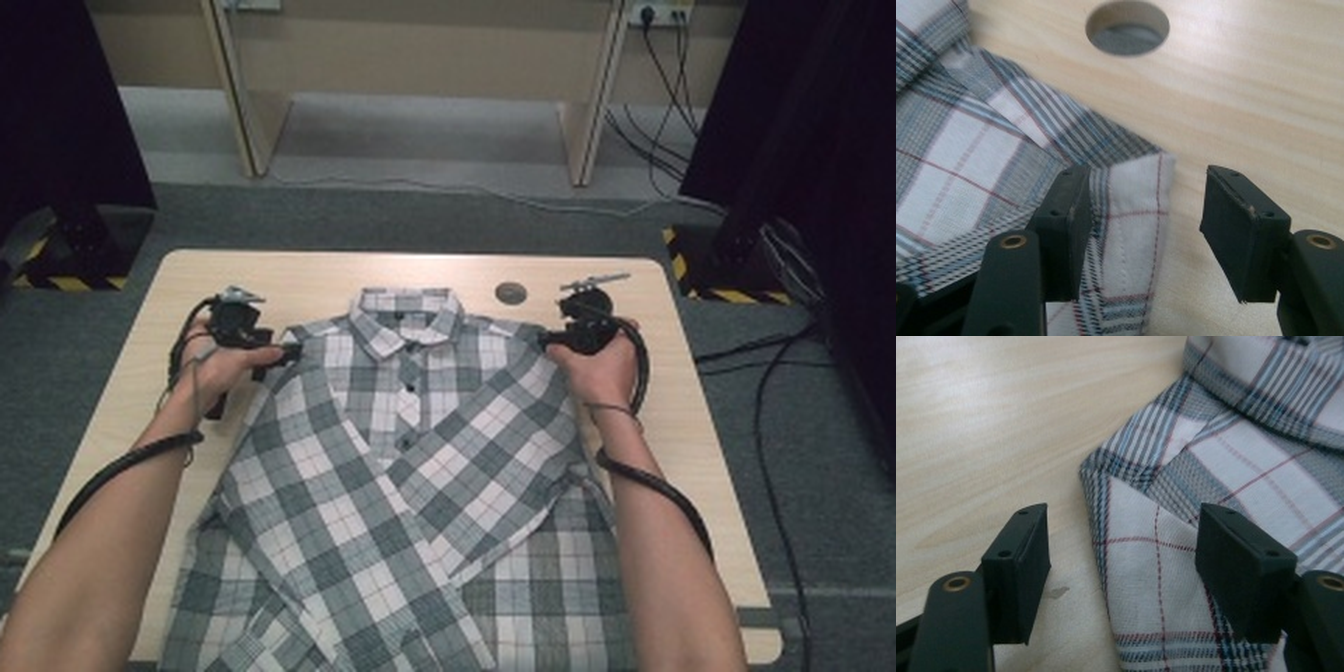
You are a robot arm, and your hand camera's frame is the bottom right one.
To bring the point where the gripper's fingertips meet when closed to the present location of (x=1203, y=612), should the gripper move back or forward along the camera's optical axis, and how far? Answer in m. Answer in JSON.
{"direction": "back", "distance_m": 0.023}

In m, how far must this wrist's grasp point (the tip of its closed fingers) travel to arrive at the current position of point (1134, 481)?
0.029

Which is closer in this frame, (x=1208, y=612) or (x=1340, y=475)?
(x=1208, y=612)

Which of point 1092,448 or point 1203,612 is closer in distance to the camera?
point 1203,612

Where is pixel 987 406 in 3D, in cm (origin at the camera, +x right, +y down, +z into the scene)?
(-6.5, -4.8, 14.4)

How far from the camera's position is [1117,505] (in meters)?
0.101

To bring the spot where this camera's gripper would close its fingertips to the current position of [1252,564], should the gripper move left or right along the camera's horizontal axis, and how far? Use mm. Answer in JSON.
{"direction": "right", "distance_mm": 29}

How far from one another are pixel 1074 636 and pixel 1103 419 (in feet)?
0.329

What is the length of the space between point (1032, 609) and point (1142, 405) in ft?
0.394

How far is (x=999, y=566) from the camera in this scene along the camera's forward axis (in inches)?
2.53

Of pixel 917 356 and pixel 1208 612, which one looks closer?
pixel 1208 612

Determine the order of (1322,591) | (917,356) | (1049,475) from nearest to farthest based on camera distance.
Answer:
(1322,591), (1049,475), (917,356)

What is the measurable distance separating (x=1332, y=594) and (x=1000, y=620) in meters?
0.070

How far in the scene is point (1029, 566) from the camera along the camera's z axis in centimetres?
7.3

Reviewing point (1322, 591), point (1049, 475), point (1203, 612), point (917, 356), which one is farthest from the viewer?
point (917, 356)

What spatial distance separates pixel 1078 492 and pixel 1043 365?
83 mm

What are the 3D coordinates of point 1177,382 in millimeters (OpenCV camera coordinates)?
(32, -68, 173)

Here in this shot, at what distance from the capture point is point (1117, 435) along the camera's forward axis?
5.73 inches

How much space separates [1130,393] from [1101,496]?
0.267 feet

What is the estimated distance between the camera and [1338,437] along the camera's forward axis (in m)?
0.161

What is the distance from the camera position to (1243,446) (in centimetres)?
15.7

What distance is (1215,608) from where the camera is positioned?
9.2 cm

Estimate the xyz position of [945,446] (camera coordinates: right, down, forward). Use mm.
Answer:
(-78, -26, 129)

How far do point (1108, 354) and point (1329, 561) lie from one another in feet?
0.490

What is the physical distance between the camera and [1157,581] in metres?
0.092

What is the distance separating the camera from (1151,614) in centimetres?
8.9

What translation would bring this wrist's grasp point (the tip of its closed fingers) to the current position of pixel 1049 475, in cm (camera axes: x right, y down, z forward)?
(-3.2, -2.0, 1.5)
